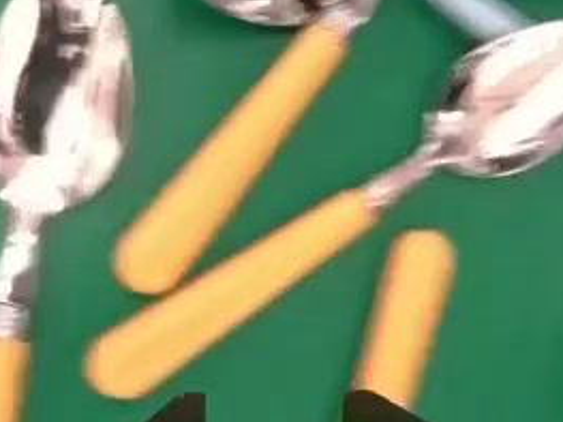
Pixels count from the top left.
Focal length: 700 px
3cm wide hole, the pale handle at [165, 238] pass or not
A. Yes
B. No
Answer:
A
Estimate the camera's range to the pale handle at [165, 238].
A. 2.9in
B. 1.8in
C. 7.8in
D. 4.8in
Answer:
C
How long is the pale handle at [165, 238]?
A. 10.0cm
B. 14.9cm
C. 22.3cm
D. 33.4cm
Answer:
A
